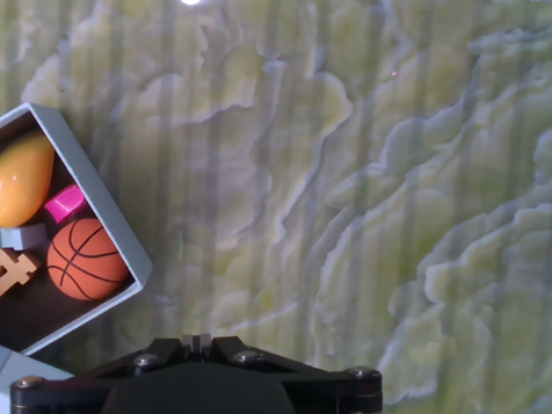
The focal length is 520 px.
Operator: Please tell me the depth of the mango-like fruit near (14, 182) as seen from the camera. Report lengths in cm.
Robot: 38.3
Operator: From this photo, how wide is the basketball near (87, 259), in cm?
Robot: 5.0
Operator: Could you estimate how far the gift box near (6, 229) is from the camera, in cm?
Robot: 39.5
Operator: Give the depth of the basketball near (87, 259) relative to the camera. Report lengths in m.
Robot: 0.363
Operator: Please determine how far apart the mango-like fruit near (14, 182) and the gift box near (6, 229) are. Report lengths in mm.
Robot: 38
